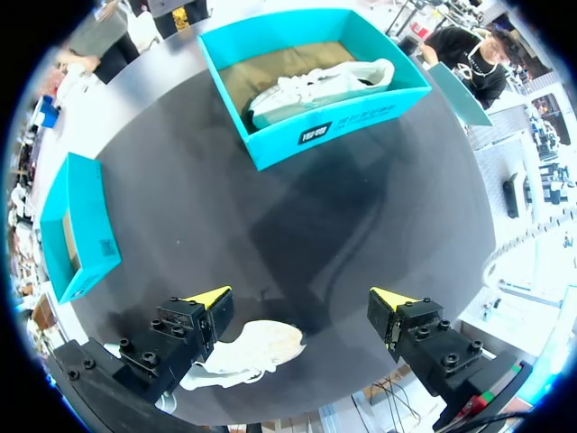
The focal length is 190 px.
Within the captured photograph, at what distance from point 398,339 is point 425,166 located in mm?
460

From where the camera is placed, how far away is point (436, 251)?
1.286ft

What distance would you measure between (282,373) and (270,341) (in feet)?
0.548

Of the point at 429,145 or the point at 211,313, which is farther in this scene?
the point at 429,145

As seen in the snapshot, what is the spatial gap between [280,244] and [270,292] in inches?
3.80

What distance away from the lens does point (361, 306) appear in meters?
0.368

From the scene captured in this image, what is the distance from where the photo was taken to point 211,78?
0.321m

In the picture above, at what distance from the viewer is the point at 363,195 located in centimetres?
36.5

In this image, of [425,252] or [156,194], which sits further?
[425,252]

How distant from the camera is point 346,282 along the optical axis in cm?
36.3

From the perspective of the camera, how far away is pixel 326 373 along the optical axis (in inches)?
14.23

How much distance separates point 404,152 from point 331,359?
0.518 metres

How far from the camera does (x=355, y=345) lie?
369 mm

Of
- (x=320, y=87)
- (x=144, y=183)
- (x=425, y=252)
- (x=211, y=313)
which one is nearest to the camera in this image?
(x=211, y=313)

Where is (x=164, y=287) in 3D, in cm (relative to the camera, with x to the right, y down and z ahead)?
(-29.9, 14.3, 31.8)

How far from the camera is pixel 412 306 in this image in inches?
2.70

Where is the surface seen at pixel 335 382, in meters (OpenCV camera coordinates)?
(0.091, 0.425, 0.365)
